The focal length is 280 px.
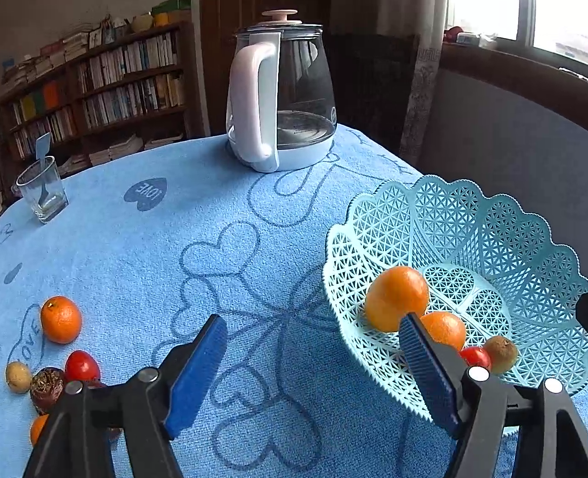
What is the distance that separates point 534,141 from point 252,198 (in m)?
0.73

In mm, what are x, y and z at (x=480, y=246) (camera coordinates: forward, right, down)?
(219, 170, 6)

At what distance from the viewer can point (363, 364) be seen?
0.368ft

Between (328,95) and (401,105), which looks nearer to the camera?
(328,95)

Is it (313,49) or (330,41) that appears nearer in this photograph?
(313,49)

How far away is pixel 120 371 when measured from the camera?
0.16 metres

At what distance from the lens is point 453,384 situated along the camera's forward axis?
0.206ft

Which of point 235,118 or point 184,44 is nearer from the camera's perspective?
point 235,118

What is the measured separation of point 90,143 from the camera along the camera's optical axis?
1477 millimetres

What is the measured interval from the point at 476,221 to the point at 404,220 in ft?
0.24

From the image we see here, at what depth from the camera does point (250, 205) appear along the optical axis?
0.952 feet

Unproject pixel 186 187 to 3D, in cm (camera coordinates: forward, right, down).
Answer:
(33.1, -13.4, -6.4)

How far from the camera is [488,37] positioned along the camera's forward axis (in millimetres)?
589

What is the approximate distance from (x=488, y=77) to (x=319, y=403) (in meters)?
0.94

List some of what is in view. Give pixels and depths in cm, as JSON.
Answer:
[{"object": "blue cloth", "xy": [233, 468], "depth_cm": 11.6}, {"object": "tomato", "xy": [476, 356], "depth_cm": 13.5}, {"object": "kettle", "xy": [282, 95], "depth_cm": 30.2}]

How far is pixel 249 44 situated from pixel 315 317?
11.36 inches

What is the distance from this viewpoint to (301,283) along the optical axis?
21.6 centimetres

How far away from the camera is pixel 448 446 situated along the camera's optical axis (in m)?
0.11
